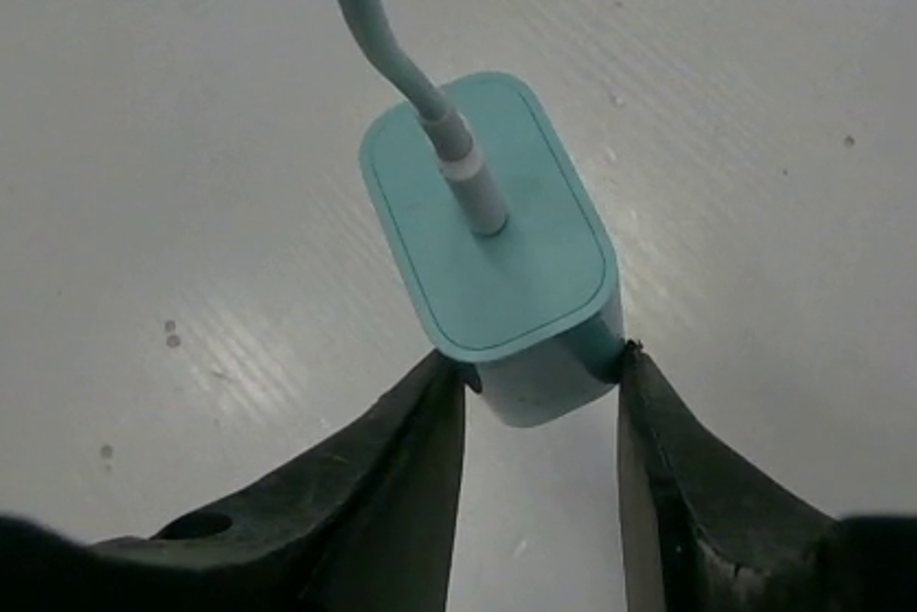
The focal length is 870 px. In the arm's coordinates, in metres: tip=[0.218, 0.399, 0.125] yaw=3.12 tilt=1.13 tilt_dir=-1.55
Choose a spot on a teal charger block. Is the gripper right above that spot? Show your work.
Teal charger block: pixel (516, 303)
Going straight down, the gripper lands at: (539, 372)
Gap right in the image ≈ 0.001 m
Gap up in the image ≈ 0.006 m
Image right, in the arm's axes = (cos(yaw), sin(yaw)) = (cos(3.12), sin(3.12)) = (-1.000, 0.022)
Image up, in the arm's axes = (-sin(yaw), cos(yaw)) = (-0.022, -1.000)
Move = gap right · image right + gap up · image up = 0.001 · (-1.000, 0.022) + 0.006 · (-0.022, -1.000) = (-0.001, -0.006) m
New position = tip + move = (0.218, 0.399) + (-0.001, -0.006) = (0.217, 0.393) m
Length of the move = √((-0.001)² + (-0.006)²) = 0.006 m
Lined up (within 0.02 m)? 0.006 < 0.02, so yes
